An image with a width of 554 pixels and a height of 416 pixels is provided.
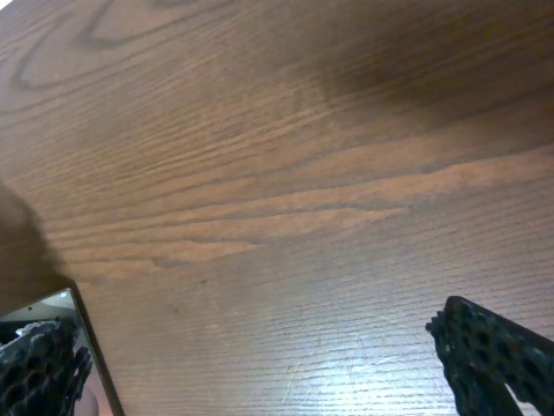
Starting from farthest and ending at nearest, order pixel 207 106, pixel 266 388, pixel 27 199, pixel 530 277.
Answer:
pixel 27 199 > pixel 207 106 > pixel 266 388 > pixel 530 277

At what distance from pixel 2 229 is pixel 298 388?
0.368 m

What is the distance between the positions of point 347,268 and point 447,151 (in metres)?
0.098

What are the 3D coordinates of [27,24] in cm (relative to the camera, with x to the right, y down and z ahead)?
(-28.7, -21.1, 40.0)

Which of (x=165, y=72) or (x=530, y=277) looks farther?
(x=165, y=72)

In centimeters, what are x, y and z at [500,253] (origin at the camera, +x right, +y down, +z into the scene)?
(13.1, 2.7, 23.3)

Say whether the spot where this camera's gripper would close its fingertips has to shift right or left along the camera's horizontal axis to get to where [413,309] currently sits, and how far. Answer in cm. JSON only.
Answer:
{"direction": "right", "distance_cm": 9.6}

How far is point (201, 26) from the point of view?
12.44 inches

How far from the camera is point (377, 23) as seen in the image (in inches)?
10.43

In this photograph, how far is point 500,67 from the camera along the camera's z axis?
23.8 cm

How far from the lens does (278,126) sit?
28.7cm

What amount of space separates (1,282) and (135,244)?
202 millimetres

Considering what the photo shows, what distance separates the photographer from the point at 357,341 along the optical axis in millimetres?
259

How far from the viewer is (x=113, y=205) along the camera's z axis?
1.117 feet

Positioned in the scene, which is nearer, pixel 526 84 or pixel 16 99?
pixel 526 84

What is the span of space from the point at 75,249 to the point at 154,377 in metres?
0.147

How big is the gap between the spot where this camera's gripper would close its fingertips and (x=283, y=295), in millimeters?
187

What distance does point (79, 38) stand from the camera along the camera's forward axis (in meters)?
0.368

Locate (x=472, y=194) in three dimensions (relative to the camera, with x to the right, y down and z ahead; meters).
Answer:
(0.119, -0.008, 0.240)

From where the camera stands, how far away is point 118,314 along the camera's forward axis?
0.332 metres

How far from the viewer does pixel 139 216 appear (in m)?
0.329

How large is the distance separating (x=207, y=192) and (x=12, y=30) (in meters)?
0.338

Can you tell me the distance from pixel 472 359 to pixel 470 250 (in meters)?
0.178

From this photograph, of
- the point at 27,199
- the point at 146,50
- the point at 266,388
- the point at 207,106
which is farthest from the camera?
the point at 27,199

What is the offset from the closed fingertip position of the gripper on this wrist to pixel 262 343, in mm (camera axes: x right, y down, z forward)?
(-2, 68, 188)

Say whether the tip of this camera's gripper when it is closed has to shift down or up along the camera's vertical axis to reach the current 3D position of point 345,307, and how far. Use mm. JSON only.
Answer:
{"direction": "down", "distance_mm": 34}

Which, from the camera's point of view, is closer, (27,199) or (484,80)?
(484,80)
